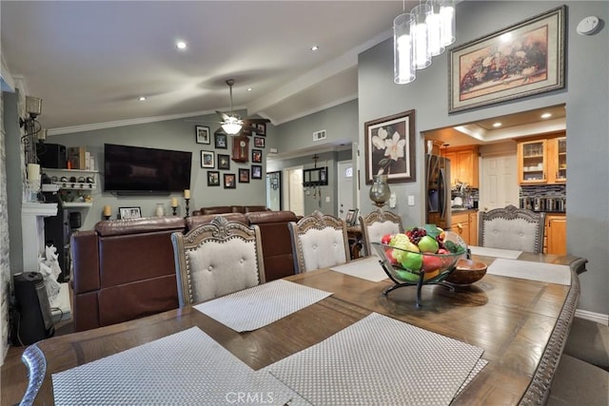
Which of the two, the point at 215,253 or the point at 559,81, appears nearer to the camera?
the point at 215,253

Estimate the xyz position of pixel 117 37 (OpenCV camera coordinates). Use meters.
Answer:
(-1.68, -1.49, 2.54)

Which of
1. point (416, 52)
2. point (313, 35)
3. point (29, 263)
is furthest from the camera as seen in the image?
point (313, 35)

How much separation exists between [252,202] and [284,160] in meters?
1.86

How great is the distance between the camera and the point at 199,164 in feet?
20.8

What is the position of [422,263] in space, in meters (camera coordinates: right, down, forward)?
(0.46, 0.24, 1.10)

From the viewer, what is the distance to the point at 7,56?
2414 millimetres

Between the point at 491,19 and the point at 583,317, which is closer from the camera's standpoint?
the point at 583,317

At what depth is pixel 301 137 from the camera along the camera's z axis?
21.6 ft

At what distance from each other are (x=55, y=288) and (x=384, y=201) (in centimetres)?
375

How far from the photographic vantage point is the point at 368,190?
4004mm

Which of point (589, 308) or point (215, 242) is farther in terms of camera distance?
point (589, 308)

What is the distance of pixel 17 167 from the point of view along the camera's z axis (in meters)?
2.60

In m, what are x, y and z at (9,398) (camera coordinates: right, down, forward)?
(-1.72, 1.14, 1.65)

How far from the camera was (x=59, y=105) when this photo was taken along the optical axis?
379 cm

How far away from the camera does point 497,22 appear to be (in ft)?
9.02

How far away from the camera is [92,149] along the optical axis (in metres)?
5.18

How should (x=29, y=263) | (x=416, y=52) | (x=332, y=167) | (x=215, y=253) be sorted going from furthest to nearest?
(x=332, y=167) > (x=29, y=263) > (x=416, y=52) > (x=215, y=253)

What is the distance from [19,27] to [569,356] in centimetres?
392

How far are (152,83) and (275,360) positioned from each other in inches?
169

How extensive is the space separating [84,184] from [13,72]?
103 inches

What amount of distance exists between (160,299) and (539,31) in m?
4.13

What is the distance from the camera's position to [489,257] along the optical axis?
75.9 inches
